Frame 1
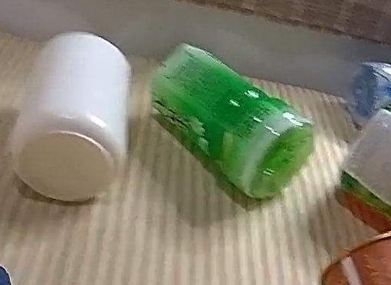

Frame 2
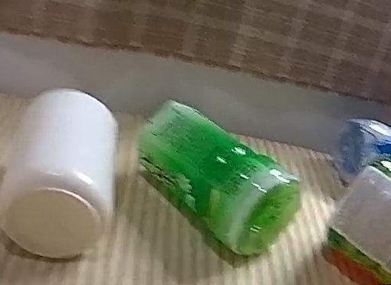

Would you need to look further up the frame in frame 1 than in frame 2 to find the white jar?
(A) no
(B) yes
(B)

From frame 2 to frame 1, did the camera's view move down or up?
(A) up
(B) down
(B)

